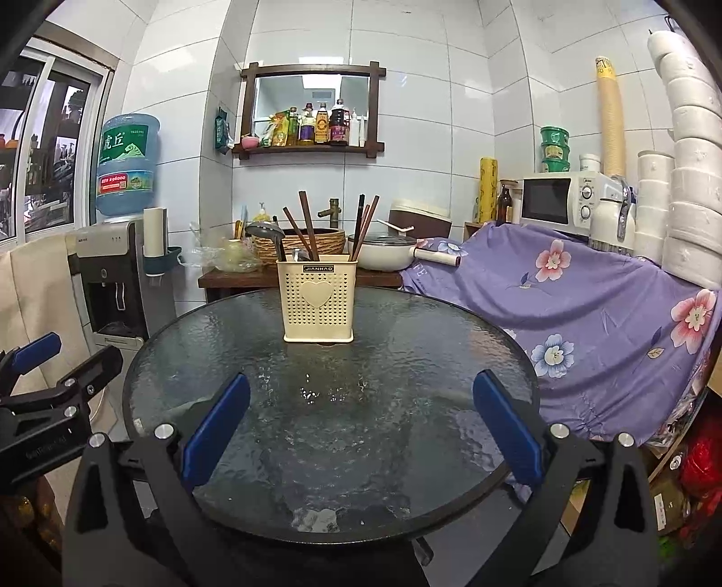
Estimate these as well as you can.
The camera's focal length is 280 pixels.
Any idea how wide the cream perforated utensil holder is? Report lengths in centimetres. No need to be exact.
13
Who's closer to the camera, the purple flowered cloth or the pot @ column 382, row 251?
purple flowered cloth
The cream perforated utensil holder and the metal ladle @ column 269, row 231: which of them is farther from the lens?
cream perforated utensil holder
